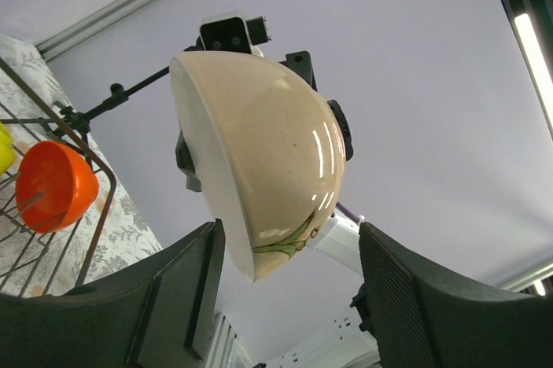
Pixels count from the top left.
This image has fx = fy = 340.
Q1. camera-relative depth of the beige bowl at column 260, row 128 versus the orange bowl at column 57, row 181: closer or farther?
A1. closer

Q2. Based on the image, is the orange bowl at column 57, row 181 less than 6cm across? Reply YES or NO.
A2. NO

Q3. From the camera's view, compared with the beige bowl at column 260, row 128, is the orange bowl at column 57, row 181 right or left?
A3. left

